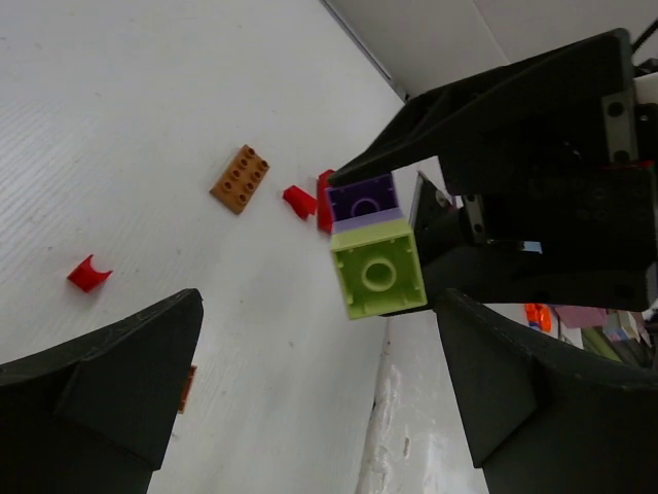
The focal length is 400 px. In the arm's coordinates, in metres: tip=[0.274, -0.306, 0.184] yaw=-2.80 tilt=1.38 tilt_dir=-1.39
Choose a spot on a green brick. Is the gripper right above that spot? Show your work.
Green brick: pixel (375, 256)
Where the gripper would land: (150, 359)
Gap right in the image ~ 0.015 m
Gap up in the image ~ 0.015 m
Image right, in the arm's axes = (cos(yaw), sin(yaw)) = (cos(-2.80), sin(-2.80)) = (-0.942, -0.335)
Image up, in the arm's axes = (-sin(yaw), cos(yaw)) = (0.335, -0.942)
Move = gap right * image right + gap up * image up = 0.015 * (-0.942, -0.335) + 0.015 * (0.335, -0.942) = (-0.009, -0.019) m
Goal = tip + move = (0.274, -0.306) + (-0.009, -0.019) = (0.265, -0.325) m
Distance to move = sqrt((-0.009)**2 + (-0.019)**2) = 0.021 m
Lined up (within 0.02 m)? 0.021 >= 0.02, so no
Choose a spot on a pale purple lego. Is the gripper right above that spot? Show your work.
Pale purple lego: pixel (371, 196)
Where the gripper would land: (150, 359)
Gap right in the image ~ 0.027 m
Gap up in the image ~ 0.053 m
Image right, in the arm's axes = (cos(yaw), sin(yaw)) = (cos(-2.80), sin(-2.80)) = (-0.942, -0.335)
Image up, in the arm's axes = (-sin(yaw), cos(yaw)) = (0.335, -0.942)
Move = gap right * image right + gap up * image up = 0.027 * (-0.942, -0.335) + 0.053 * (0.335, -0.942) = (-0.008, -0.059) m
Goal = tip + move = (0.274, -0.306) + (-0.008, -0.059) = (0.266, -0.365) m
Distance to move = sqrt((-0.008)**2 + (-0.059)**2) = 0.060 m
Lined up (within 0.02 m)? 0.060 >= 0.02, so no
